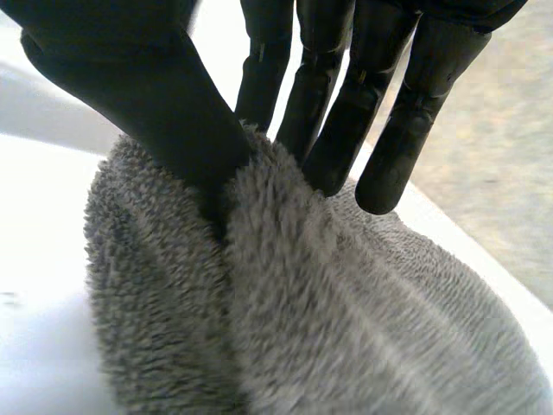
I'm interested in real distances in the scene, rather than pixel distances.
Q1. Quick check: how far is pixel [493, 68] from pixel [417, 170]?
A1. Approximately 233 mm

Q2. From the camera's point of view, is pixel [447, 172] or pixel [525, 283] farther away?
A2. Pixel [447, 172]

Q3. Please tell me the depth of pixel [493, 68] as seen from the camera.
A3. Approximately 643 mm

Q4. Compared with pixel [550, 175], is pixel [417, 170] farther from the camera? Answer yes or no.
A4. Yes

